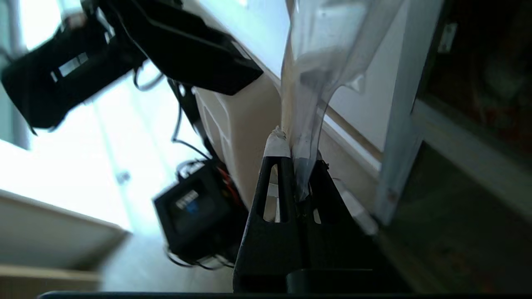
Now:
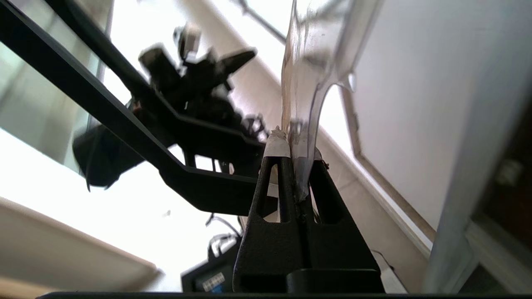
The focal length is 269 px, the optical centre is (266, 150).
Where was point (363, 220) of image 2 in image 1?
hidden
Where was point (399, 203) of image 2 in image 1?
[353, 134]
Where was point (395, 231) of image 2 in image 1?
[349, 163]
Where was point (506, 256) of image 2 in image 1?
[443, 123]
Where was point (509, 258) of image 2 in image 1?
[445, 125]
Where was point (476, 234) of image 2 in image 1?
[421, 112]
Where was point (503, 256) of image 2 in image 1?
[441, 124]
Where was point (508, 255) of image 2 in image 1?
[444, 122]
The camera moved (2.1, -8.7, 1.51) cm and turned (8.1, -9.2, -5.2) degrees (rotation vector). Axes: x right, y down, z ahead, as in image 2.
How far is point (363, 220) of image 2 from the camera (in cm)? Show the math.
Match in image 1: hidden, so can't triangulate
Depth by eye ≈ 137.5 cm
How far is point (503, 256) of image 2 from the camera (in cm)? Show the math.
Match in image 1: (441, 124)
Lens distortion: small
Without the rotation = (441, 124) rotated by (-8.1, 9.2, 5.2) degrees = (511, 181)
Shift in y = 181 - 256 = -75 px
Pixels from centre = 181 - 150 = 31 px
Depth = (focal length × move down - pixels from centre × move ahead) / shift = (269 × (-8.7) - 31 × 1.51) / (-75) = (-2340.3 - 46.81) / (-75) = -2387.11 / (-75) = 31.8 cm
